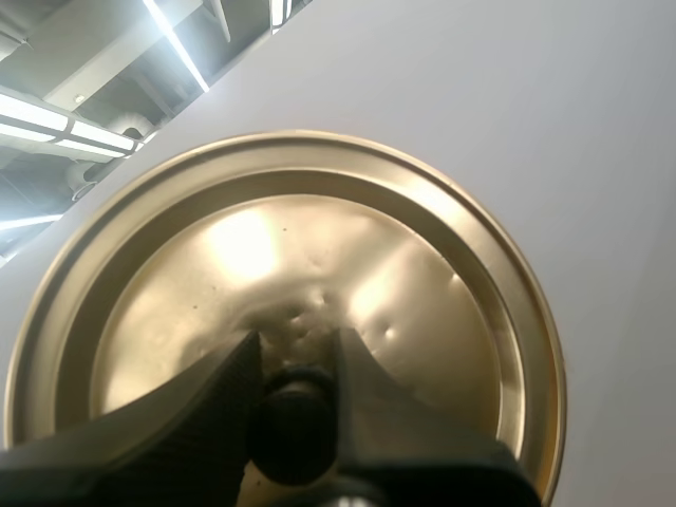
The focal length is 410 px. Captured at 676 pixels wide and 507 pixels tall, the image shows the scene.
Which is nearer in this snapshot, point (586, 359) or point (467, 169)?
point (467, 169)

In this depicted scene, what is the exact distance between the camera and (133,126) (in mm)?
760

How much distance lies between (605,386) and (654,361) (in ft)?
0.23

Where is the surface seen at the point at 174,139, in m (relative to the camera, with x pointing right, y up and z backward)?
(-0.142, 0.094, -0.341)

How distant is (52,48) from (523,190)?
26.80 inches

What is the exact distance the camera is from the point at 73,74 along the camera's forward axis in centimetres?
61.3

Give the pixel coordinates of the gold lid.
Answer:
[286, 254]

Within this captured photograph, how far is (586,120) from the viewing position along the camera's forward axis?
1.431 feet

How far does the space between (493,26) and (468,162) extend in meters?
0.14

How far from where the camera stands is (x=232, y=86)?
1.147 ft

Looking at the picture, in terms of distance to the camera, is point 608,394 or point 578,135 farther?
point 608,394

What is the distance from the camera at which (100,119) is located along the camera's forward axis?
2.332 feet

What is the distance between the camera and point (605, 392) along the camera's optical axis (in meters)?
0.49

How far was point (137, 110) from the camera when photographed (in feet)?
2.40

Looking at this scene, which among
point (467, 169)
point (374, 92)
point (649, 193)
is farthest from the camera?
point (649, 193)

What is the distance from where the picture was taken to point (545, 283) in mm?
457

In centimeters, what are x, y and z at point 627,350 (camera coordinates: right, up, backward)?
(34.1, -11.8, -49.1)

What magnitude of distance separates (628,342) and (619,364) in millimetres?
29
